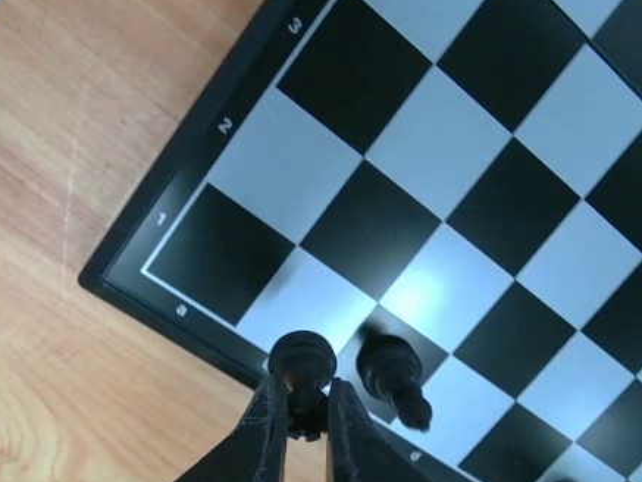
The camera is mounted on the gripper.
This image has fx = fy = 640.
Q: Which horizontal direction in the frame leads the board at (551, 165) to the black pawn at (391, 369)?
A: left
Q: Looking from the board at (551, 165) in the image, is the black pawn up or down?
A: down
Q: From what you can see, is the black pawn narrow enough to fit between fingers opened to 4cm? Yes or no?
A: yes
